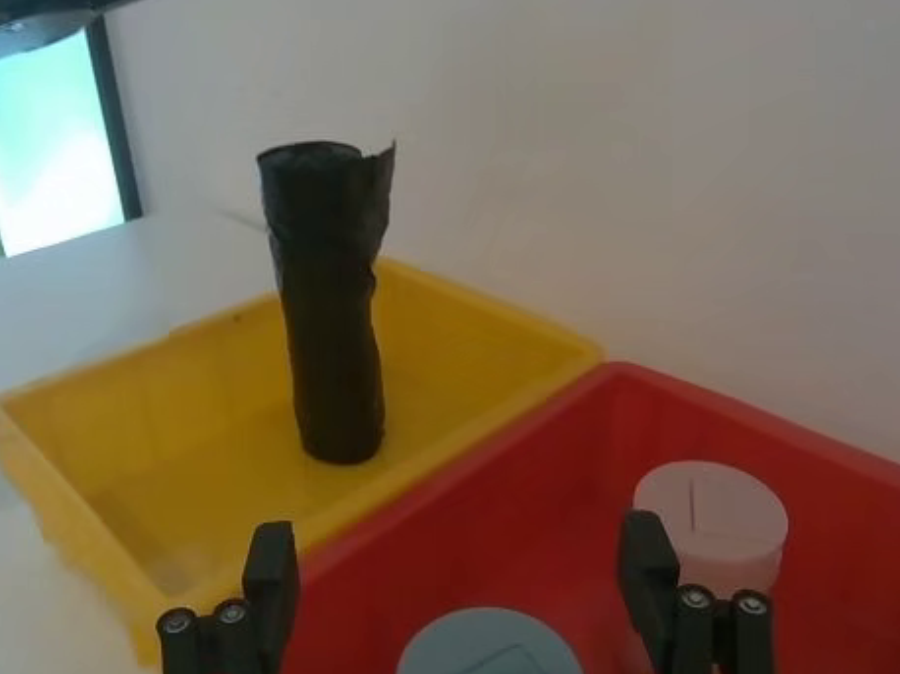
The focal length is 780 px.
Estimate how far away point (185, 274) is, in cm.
63.5
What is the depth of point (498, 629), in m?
0.216
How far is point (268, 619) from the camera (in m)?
0.148
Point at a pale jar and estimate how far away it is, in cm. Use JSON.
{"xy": [706, 519], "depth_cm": 25.6}
